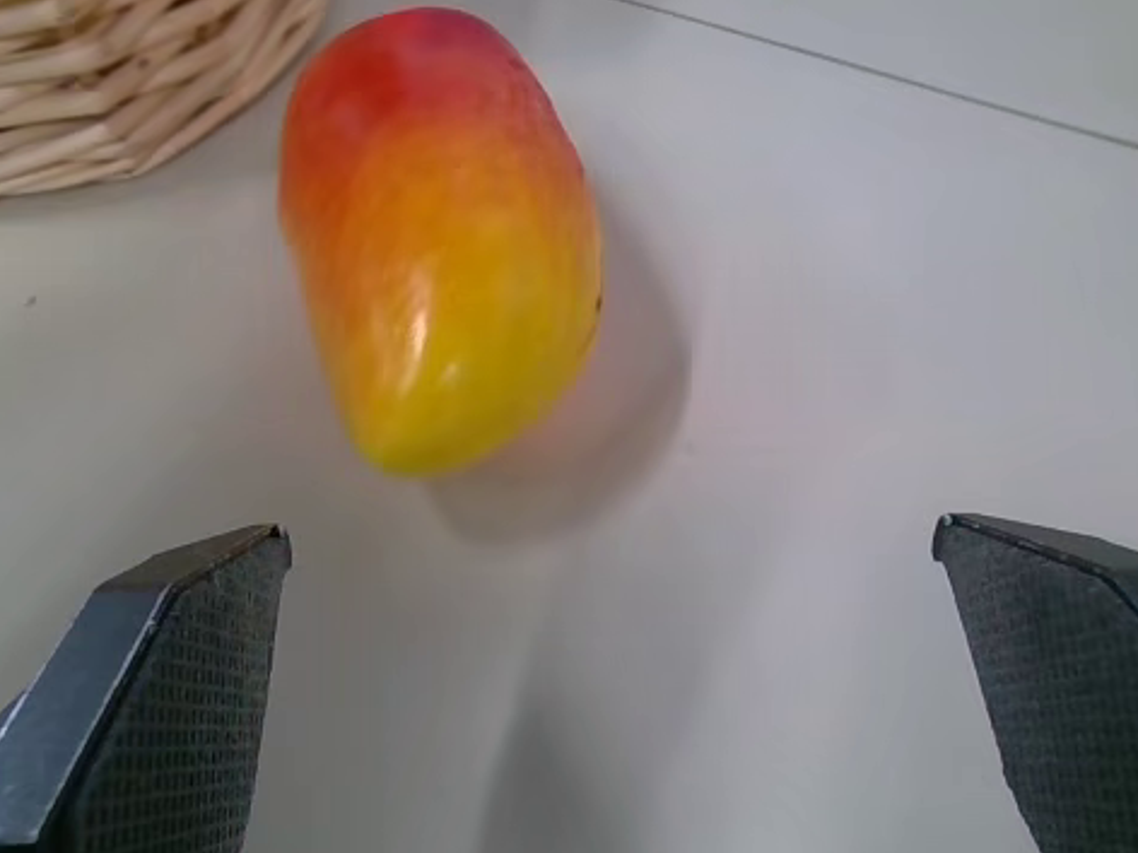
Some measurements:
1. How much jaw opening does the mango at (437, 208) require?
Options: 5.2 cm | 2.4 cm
5.2 cm
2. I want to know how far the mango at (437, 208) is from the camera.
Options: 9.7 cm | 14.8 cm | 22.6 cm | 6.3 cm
14.8 cm
